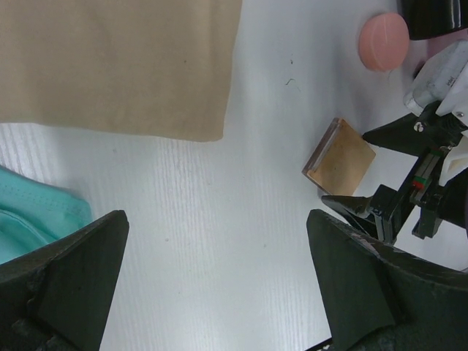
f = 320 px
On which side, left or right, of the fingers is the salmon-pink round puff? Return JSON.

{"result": "right"}

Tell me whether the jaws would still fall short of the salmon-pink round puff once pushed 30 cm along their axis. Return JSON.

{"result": false}

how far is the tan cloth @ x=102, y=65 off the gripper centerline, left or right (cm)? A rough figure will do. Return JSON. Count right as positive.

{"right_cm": -7}

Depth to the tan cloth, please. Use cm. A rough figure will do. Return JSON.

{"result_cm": 21}

